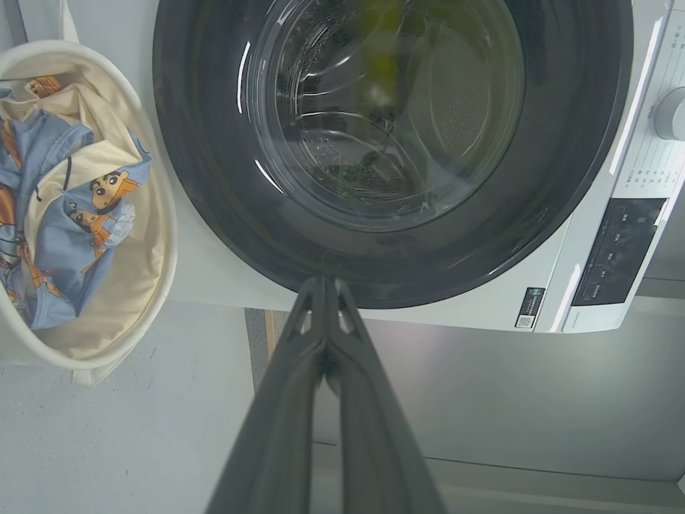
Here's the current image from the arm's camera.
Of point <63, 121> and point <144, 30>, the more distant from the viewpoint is point <144, 30>.
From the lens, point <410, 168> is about 44.0 cm away.
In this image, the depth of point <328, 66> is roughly 41.5 cm.
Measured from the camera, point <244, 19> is 36.8 cm away.
